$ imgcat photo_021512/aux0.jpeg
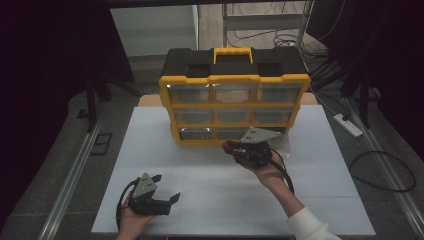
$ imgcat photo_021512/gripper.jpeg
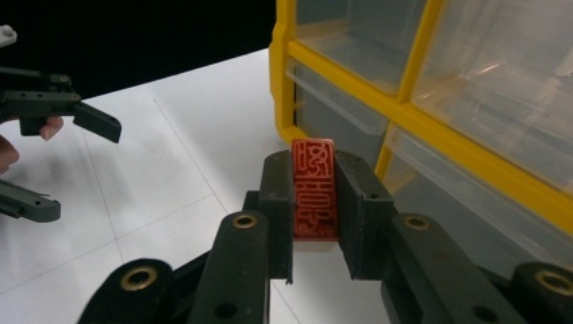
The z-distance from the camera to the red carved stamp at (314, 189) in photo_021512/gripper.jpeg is 9.5 centimeters.
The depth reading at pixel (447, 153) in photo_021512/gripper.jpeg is 16.7 centimeters.
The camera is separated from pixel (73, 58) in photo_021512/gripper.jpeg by 66.2 centimeters.
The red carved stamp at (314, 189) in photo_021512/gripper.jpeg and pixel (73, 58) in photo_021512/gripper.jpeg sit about 78.9 centimeters from each other.
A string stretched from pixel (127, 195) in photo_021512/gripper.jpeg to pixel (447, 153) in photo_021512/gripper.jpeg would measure 27.9 centimeters.
